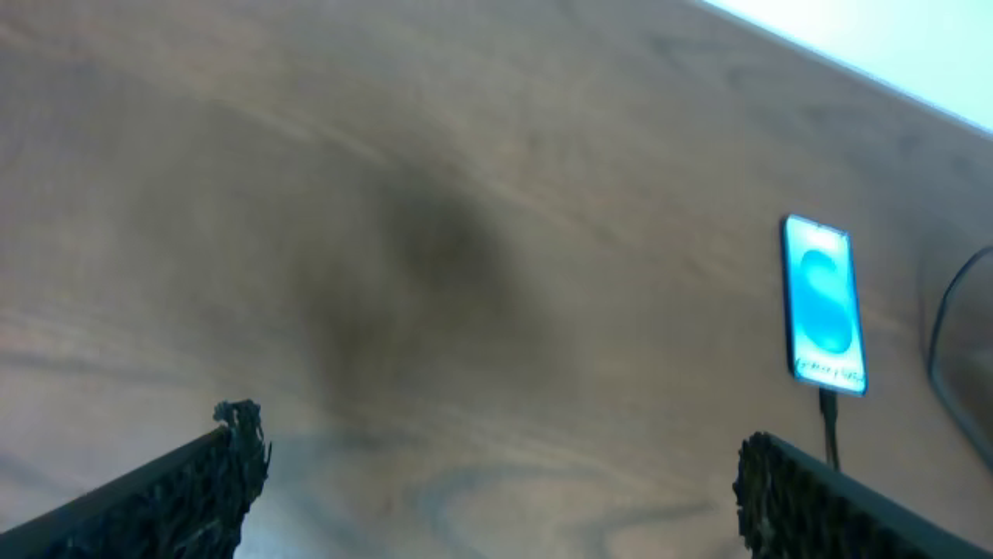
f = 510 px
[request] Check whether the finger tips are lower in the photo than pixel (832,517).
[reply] No
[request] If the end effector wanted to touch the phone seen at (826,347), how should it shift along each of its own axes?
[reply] Right by 281 mm, then down by 169 mm, then forward by 292 mm
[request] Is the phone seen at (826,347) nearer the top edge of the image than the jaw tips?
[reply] Yes
